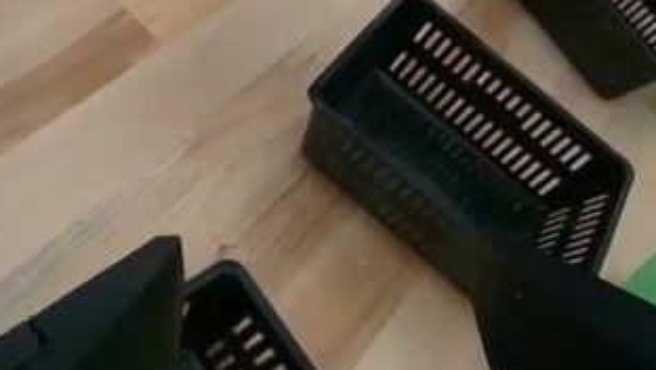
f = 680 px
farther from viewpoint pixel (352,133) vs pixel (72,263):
pixel (352,133)
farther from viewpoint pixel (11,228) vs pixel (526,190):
pixel (526,190)
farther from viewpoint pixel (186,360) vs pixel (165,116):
pixel (165,116)
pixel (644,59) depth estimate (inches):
18
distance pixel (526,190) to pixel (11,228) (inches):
11
